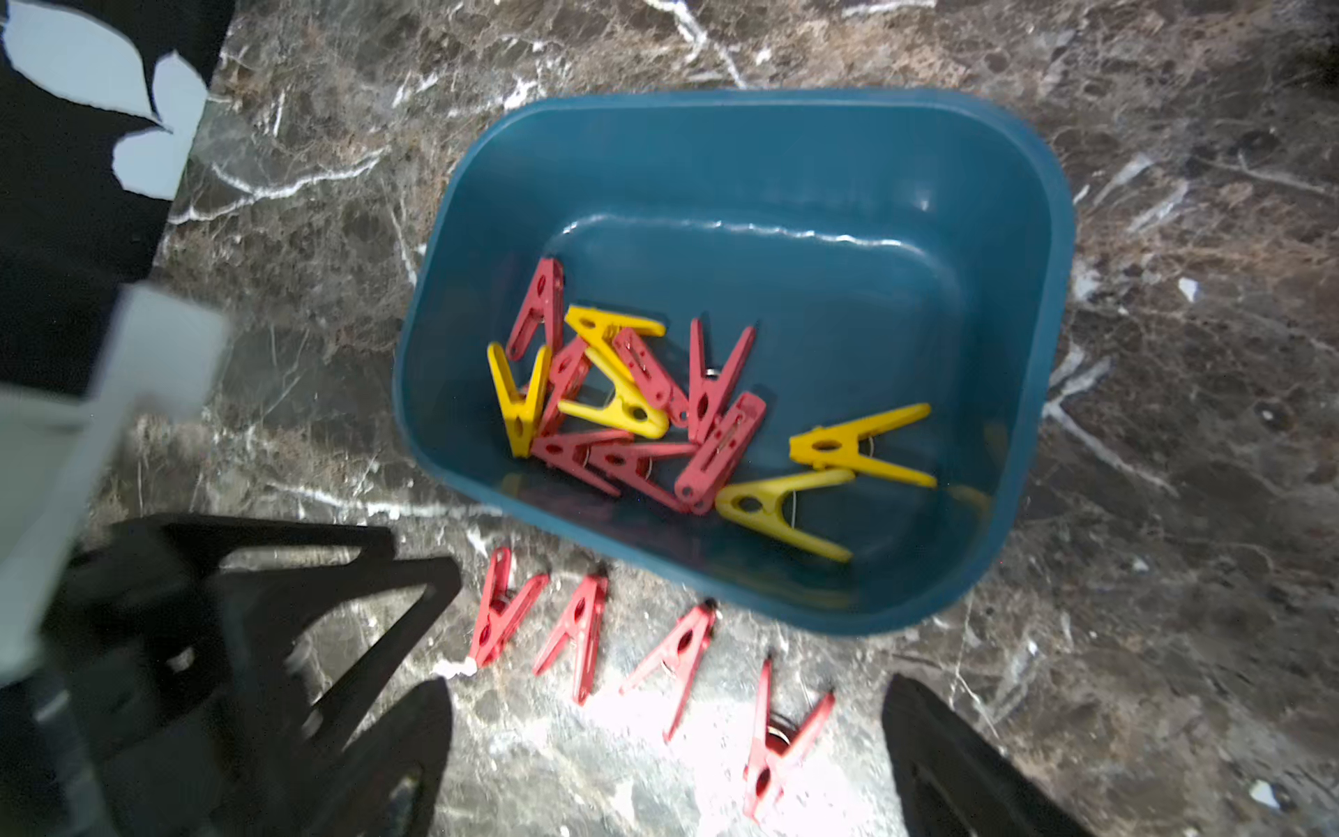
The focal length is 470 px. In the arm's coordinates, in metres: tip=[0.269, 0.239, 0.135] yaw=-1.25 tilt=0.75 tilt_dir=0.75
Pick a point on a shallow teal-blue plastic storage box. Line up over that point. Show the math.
Shallow teal-blue plastic storage box: pixel (862, 222)
Going straight down, the gripper lands at: (766, 610)
Offset right in the image ≈ 0.050 m
Offset up in the image ≈ 0.157 m
Image right, in the arm's axes = (cos(yaw), sin(yaw)) = (cos(-1.25), sin(-1.25)) = (0.315, -0.949)
Image up, in the arm's axes = (-sin(yaw), cos(yaw)) = (0.949, 0.315)
Move = offset right × image right + offset up × image up = 0.050 × (0.315, -0.949) + 0.157 × (0.949, 0.315) = (0.165, 0.002) m
Goal = tip + move = (0.269, 0.239) + (0.165, 0.002) = (0.434, 0.241) m
Length of the move = √(0.165² + 0.002²) = 0.165 m
Lined up already (within 0.02 m)? 0.165 ≥ 0.02, so no
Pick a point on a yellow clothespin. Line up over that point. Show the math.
Yellow clothespin: pixel (769, 492)
Going straight down, the gripper lands at: (766, 610)
Offset right in the image ≈ 0.006 m
Offset up in the image ≈ 0.046 m
Image right, in the arm's axes = (cos(yaw), sin(yaw)) = (cos(-1.25), sin(-1.25)) = (0.315, -0.949)
Image up, in the arm's axes = (-sin(yaw), cos(yaw)) = (0.949, 0.315)
Move = offset right × image right + offset up × image up = 0.006 × (0.315, -0.949) + 0.046 × (0.949, 0.315) = (0.046, 0.009) m
Goal = tip + move = (0.269, 0.239) + (0.046, 0.009) = (0.315, 0.248) m
Length of the move = √(0.046² + 0.009²) = 0.047 m
Lined up already (within 0.02 m)? 0.047 ≥ 0.02, so no
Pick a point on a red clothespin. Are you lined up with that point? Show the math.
Red clothespin: pixel (579, 626)
Going straight down, the gripper lands at: (766, 610)
Offset right in the image ≈ -0.088 m
Offset up in the image ≈ -0.011 m
Image right, in the arm's axes = (cos(yaw), sin(yaw)) = (cos(-1.25), sin(-1.25)) = (0.315, -0.949)
Image up, in the arm's axes = (-sin(yaw), cos(yaw)) = (0.949, 0.315)
Move = offset right × image right + offset up × image up = -0.088 × (0.315, -0.949) + (-0.011) × (0.949, 0.315) = (-0.038, 0.080) m
Goal = tip + move = (0.269, 0.239) + (-0.038, 0.080) = (0.231, 0.319) m
Length of the move = √((-0.038)² + 0.080²) = 0.089 m
Lined up (within 0.02 m)? 0.089 ≥ 0.02, so no
